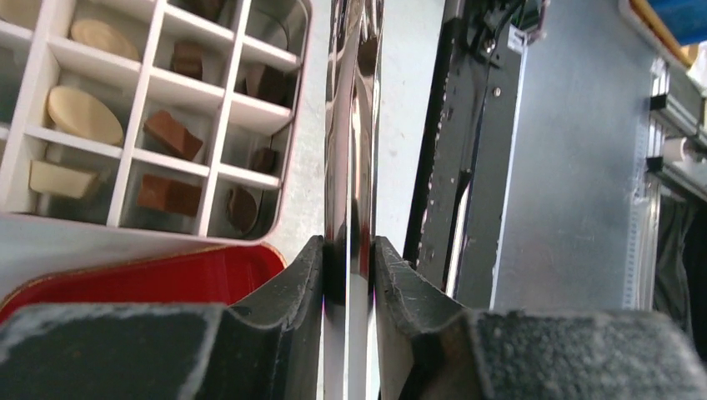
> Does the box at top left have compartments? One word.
Yes
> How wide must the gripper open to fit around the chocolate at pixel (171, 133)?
1.8 centimeters.
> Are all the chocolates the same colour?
No, some are brown and some are cream.
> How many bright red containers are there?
Just one
